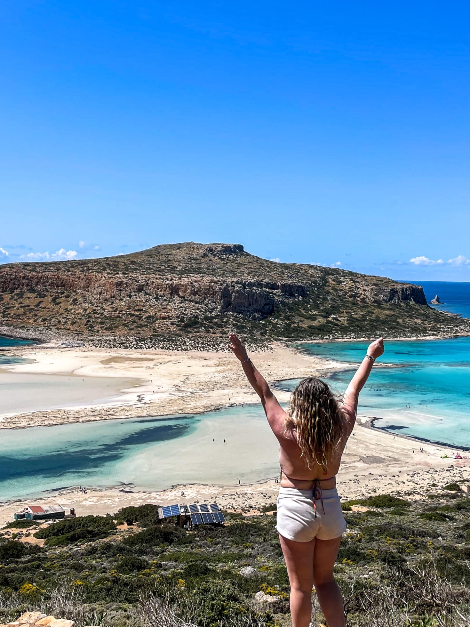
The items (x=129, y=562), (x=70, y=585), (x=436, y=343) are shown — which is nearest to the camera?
(x=70, y=585)

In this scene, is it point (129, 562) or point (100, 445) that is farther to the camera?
point (100, 445)

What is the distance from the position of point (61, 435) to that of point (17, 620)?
2225cm

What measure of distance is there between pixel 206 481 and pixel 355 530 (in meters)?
7.76

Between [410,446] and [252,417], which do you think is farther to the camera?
[252,417]

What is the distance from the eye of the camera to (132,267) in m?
77.0

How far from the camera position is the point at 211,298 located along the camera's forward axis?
232ft

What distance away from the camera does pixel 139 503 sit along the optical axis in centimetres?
1771

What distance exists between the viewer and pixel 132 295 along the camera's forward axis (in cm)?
6986

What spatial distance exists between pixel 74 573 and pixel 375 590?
6.04m

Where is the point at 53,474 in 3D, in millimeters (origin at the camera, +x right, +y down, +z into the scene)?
(-7096, 6214, 21217)

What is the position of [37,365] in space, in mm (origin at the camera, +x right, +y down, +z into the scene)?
(-16750, 4284, 45171)

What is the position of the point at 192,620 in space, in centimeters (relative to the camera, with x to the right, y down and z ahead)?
(-49, 354, 643)

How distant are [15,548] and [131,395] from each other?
2269 cm

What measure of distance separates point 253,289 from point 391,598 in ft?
219

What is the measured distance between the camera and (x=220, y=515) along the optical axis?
601 inches

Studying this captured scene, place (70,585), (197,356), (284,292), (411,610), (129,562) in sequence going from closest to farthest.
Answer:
(411,610)
(70,585)
(129,562)
(197,356)
(284,292)

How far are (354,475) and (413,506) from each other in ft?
14.3

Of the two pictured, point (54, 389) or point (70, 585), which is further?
point (54, 389)

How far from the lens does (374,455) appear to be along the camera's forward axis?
2344cm

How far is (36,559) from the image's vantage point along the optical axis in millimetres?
12215

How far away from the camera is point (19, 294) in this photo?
7365cm

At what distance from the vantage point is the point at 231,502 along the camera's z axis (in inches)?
689
